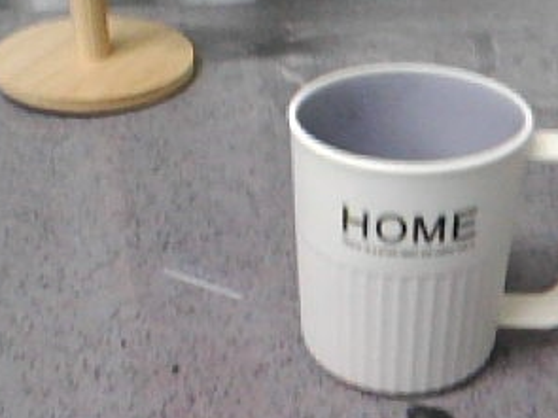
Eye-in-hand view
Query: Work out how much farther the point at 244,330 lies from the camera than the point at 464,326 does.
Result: About 50 millimetres
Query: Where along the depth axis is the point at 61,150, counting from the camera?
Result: About 498 millimetres
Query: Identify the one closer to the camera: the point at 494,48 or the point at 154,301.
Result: The point at 154,301
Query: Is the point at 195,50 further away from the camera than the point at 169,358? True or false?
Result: True
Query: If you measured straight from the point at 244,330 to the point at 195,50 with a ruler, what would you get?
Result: About 297 millimetres
